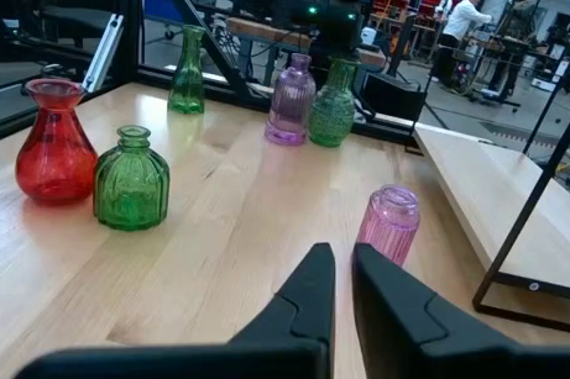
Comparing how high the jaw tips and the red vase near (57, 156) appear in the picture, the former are lower.
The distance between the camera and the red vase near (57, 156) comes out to 34.3 cm.
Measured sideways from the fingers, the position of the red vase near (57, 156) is 21.8 cm to the left.
